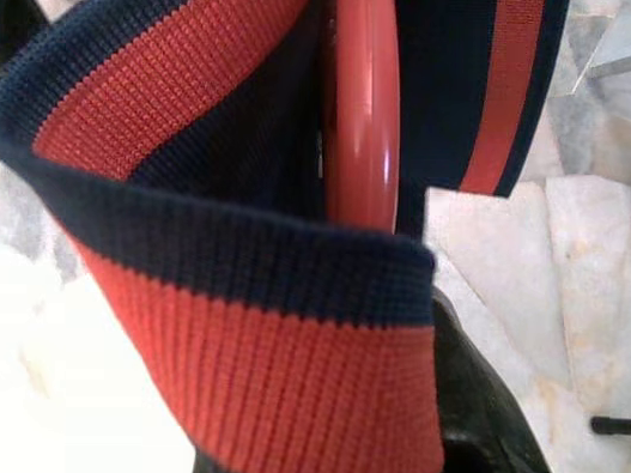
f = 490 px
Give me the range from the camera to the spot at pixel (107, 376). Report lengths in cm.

Roughly 68.1 cm.

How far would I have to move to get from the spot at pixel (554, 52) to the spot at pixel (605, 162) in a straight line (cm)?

Roughly 84.8 cm.

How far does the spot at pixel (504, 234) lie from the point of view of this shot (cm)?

Roughly 77.5 cm.

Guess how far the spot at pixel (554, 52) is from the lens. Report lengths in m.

Roughly 0.109 m.

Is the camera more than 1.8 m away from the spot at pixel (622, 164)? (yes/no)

No.

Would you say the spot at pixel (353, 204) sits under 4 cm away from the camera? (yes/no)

No.

